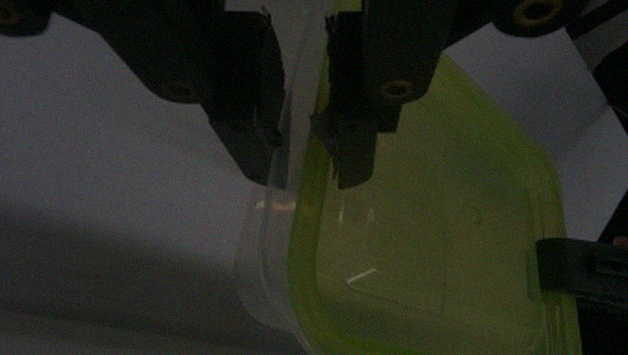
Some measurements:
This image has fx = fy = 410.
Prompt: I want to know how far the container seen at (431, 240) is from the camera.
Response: The scene depth at the container seen at (431, 240) is 0.162m.

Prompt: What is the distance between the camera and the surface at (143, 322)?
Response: The depth of the surface at (143, 322) is 0.213m.

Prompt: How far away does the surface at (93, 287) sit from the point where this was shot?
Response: The surface at (93, 287) appears at a camera distance of 0.196m.

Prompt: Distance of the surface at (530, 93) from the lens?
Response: In this image, the depth of the surface at (530, 93) is roughly 0.307m.

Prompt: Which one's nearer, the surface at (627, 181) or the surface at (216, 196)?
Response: Looking at the surface at (627, 181) and the surface at (216, 196), the camera sits closer to the surface at (216, 196).

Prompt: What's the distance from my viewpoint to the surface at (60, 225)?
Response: Measured from the camera, the surface at (60, 225) is 0.182m away.

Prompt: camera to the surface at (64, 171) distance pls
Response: Relative to the camera, the surface at (64, 171) sits at a depth of 0.177m.

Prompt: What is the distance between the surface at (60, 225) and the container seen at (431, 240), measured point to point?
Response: From the surface at (60, 225) to the container seen at (431, 240) it is 0.158m.

